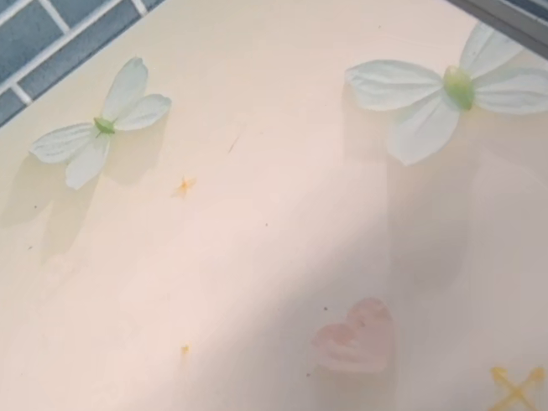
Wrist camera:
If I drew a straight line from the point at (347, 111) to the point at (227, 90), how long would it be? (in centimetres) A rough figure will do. approx. 9 cm
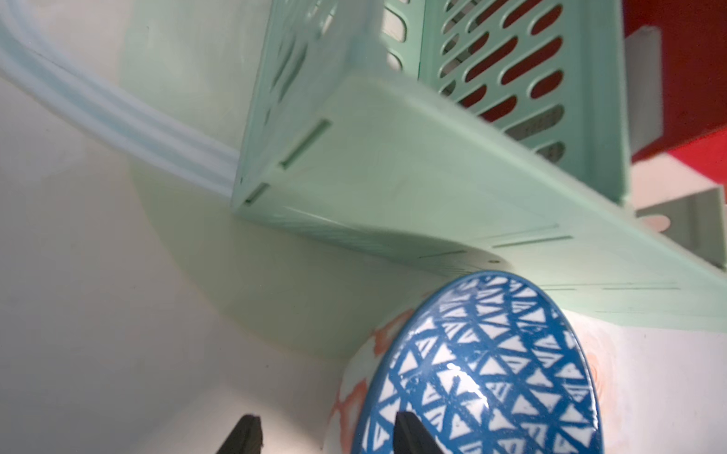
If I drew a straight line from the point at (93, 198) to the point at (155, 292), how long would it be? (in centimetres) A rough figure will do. approx. 4 cm
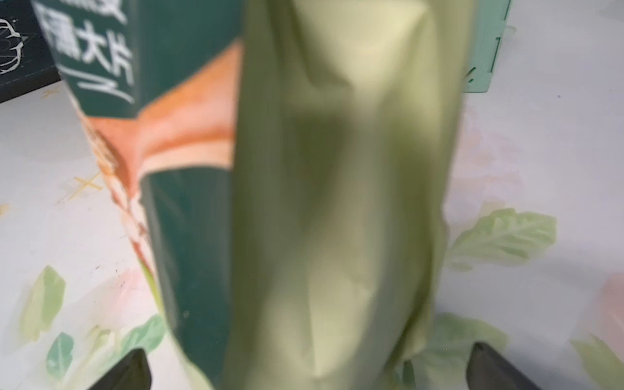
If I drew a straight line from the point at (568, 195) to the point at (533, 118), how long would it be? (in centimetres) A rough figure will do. approx. 7 cm
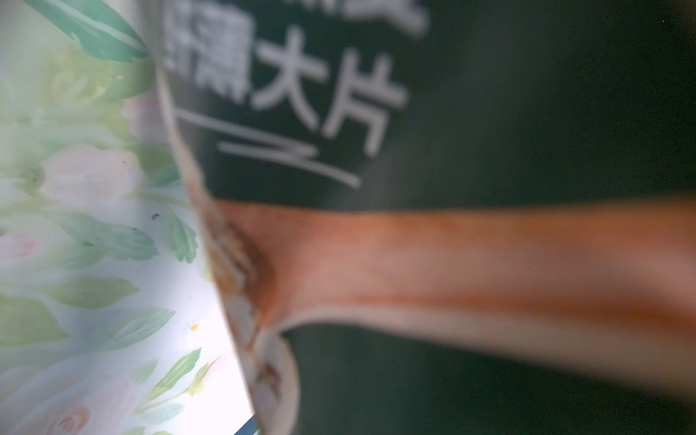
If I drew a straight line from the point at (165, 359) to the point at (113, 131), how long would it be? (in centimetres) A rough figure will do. approx. 20 cm
